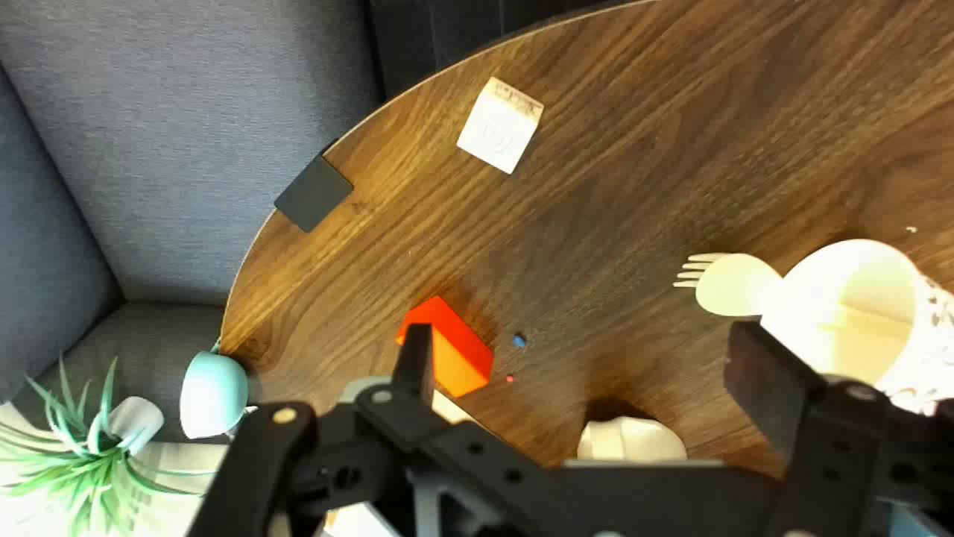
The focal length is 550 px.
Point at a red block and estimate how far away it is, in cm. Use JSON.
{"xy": [455, 350], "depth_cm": 33.8}
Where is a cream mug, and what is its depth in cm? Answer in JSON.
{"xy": [633, 440], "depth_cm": 35.0}
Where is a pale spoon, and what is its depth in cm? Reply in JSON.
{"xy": [734, 285], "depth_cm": 32.5}
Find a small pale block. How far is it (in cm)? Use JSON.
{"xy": [501, 125], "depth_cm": 26.6}
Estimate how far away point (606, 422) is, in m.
0.38
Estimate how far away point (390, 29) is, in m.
1.19
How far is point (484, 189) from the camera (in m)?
0.31
